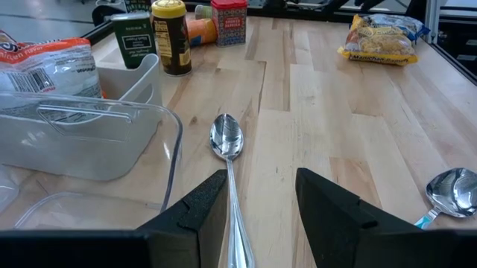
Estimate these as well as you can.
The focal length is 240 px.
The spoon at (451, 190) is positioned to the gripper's right.
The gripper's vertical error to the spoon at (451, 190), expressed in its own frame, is 0.070 m down.
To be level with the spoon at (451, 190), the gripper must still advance 0.100 m.
